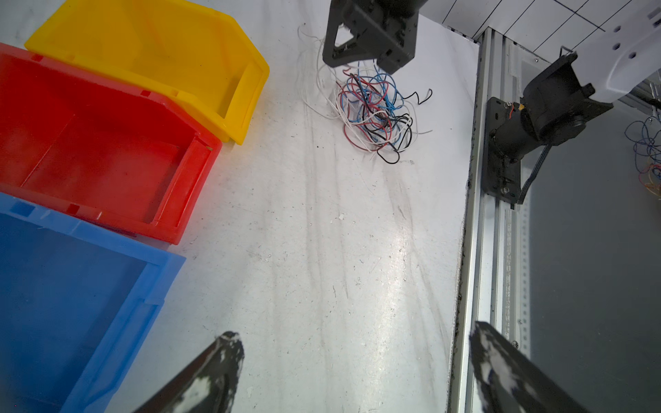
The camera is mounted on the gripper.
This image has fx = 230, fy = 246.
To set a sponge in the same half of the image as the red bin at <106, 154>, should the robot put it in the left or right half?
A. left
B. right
A.
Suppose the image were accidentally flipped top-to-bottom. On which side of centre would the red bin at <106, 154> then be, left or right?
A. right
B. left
B.
